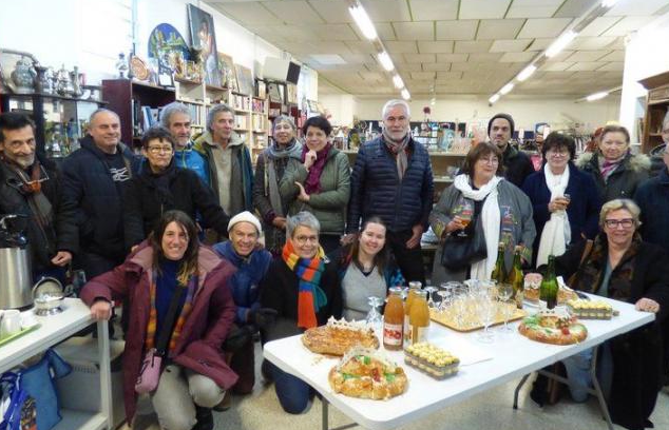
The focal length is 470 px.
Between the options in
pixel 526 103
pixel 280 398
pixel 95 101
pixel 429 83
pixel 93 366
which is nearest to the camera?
pixel 93 366

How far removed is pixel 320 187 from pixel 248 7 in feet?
13.6

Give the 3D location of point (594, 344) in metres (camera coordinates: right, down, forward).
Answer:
(1.03, 0.51, 1.89)

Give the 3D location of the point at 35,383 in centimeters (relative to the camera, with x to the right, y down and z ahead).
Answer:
(-126, 71, 196)

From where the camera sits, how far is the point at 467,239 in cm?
284

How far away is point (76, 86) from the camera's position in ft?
11.7

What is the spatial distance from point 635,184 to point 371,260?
1.82 meters

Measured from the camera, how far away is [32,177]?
2317mm

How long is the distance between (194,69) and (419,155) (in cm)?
356

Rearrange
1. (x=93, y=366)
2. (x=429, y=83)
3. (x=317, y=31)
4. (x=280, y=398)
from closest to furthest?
(x=93, y=366)
(x=280, y=398)
(x=317, y=31)
(x=429, y=83)

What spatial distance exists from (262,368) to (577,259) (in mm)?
1952

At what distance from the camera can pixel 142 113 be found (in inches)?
171

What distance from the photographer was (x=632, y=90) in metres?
7.35

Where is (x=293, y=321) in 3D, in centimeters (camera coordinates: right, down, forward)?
(-22, 59, 259)

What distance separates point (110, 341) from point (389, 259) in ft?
5.09

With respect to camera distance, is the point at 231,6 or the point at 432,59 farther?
the point at 432,59

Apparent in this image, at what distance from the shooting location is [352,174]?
3107 millimetres

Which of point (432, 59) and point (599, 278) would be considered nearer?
point (599, 278)

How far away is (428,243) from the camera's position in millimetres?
4194

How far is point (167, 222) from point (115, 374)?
0.80 m

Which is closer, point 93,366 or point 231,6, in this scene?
point 93,366

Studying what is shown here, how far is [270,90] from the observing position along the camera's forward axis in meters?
7.99

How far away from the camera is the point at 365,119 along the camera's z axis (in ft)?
58.1
